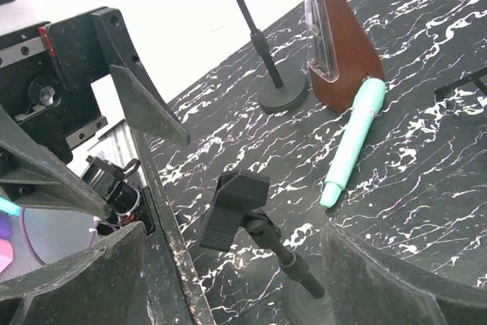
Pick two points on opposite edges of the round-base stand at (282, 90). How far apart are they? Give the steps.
Real size: about 11.1 cm
Opposite edges: (260, 107), (304, 74)
Size in the image = sqrt((304 - 260)^2 + (107 - 74)^2) = 55 px
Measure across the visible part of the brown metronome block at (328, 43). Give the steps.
Real size: about 16.8 cm
Opposite edges: (305, 4), (357, 92)
Size in the image = sqrt((357 - 305)^2 + (92 - 4)^2) = 102 px
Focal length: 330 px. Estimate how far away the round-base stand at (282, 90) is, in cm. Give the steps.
Depth = focal length * real size / size in the image = 330 * 11.1 / 55 = 66.6 cm
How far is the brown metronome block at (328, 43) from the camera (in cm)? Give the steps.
Depth = focal length * real size / size in the image = 330 * 16.8 / 102 = 54.4 cm
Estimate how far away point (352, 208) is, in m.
0.489
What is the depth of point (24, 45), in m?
0.224
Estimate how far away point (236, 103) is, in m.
0.737
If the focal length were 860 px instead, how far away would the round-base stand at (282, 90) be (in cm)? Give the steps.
Depth = focal length * real size / size in the image = 860 * 11.1 / 55 = 173.6 cm
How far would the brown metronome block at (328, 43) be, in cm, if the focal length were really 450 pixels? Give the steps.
Depth = focal length * real size / size in the image = 450 * 16.8 / 102 = 74.1 cm
